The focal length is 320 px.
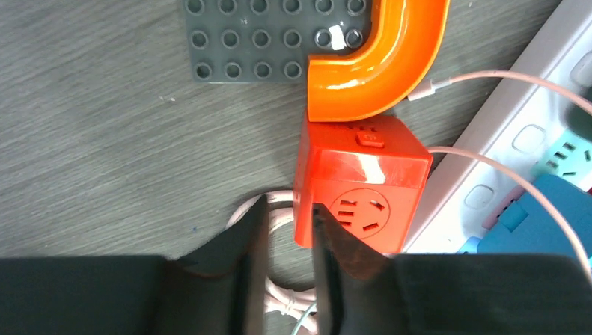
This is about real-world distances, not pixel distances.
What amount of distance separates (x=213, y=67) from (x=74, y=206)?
14.8 cm

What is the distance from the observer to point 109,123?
0.648 ft

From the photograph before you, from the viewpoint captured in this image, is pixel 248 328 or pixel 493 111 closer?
pixel 248 328

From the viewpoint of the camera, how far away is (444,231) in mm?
205

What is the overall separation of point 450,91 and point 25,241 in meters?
0.316

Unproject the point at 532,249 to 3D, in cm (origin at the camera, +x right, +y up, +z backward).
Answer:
(12.4, -4.3, -16.7)

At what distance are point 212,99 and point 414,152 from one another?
0.118 m

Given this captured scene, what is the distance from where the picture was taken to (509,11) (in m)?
0.170

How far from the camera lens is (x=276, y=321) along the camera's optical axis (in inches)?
11.44

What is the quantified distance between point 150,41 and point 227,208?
11.6 cm

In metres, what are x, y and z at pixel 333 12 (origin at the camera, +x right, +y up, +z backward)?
(0.019, 0.077, -0.159)

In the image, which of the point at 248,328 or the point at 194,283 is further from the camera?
the point at 248,328

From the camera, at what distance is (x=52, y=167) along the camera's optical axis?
21.2cm

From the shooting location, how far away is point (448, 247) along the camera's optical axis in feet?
0.694

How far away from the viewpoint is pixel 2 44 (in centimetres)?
17.5

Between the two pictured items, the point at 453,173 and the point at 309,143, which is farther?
the point at 453,173

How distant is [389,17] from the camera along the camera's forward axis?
0.148m

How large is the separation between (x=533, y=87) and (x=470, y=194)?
2.61 inches

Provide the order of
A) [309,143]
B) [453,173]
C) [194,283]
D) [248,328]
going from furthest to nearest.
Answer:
[453,173] > [309,143] > [248,328] > [194,283]

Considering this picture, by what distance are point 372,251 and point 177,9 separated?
157 mm

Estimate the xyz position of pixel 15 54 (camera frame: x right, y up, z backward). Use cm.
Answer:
(-15.6, 6.2, -17.8)

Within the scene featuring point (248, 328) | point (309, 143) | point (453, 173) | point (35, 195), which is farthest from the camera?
point (35, 195)

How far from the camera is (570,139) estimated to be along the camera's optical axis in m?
0.175
